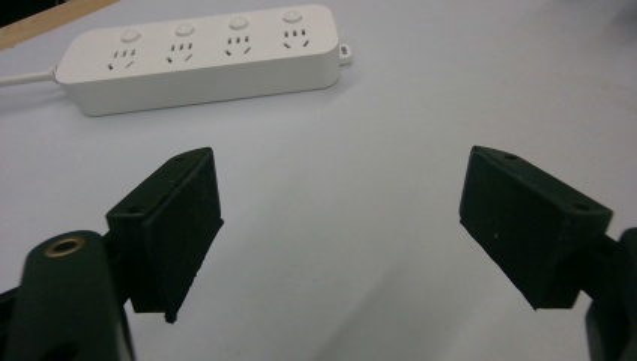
Give me the depth of the power strip. Say it as you would aloud.
nine inches
Looking at this picture, how long is the power strip? Say it as you would aloud.
eight inches
